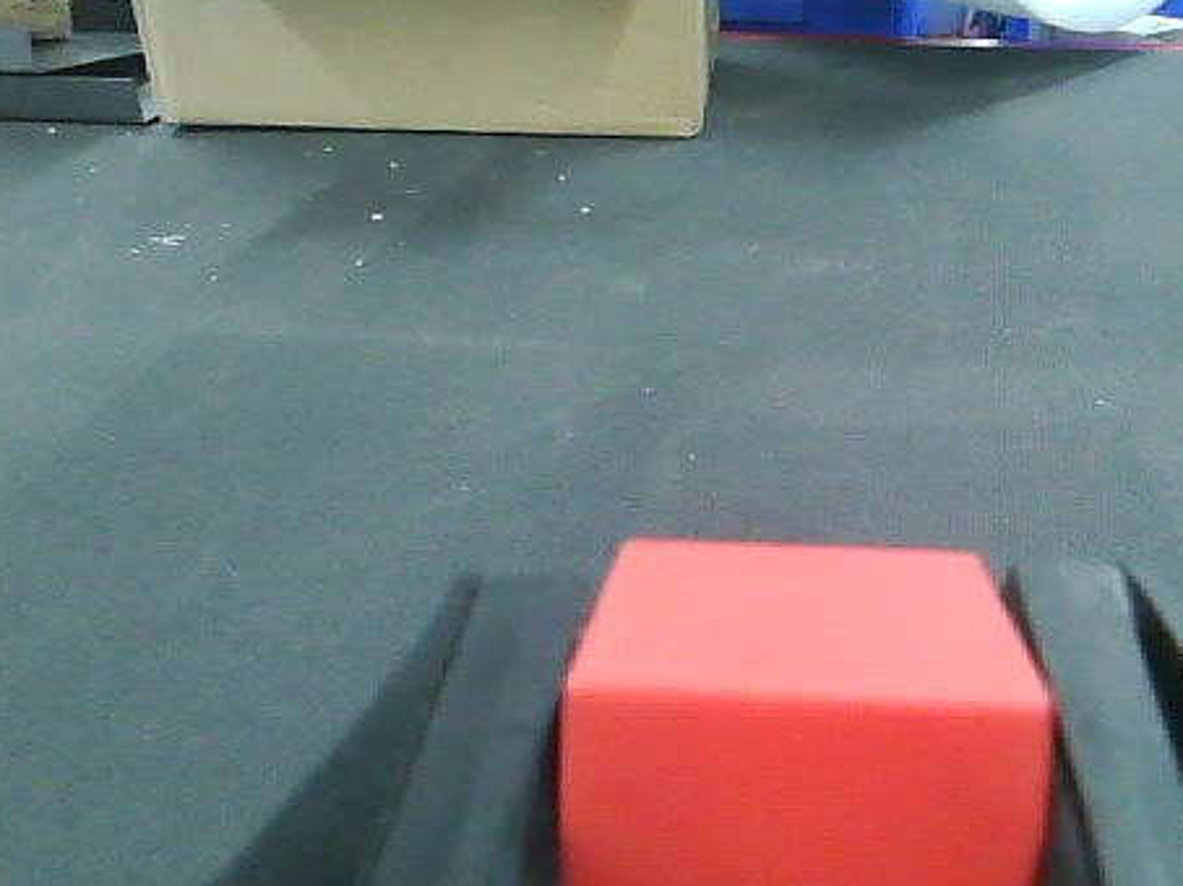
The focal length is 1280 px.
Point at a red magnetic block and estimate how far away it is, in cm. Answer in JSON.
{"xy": [809, 730], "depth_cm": 8.5}
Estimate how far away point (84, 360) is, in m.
0.723
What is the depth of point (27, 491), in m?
0.605
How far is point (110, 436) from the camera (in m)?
0.648
